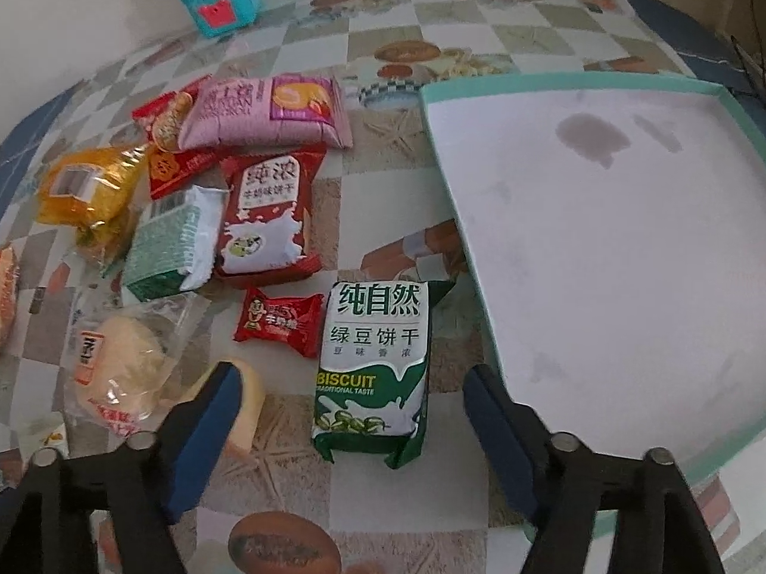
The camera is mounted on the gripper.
Q1. Estimate the distance from the camera to the green biscuit pack. (Unit: centimeters) Number only.
A1. 13.0

Q2. Give me the width of the green biscuit pack, please. (Unit: centimeters) Number only.
A2. 4.1

Q3. How far does the green biscuit pack @ (x=373, y=367) sit from the small red candy packet @ (x=278, y=320), in centimeters? Number only.
A3. 5.1

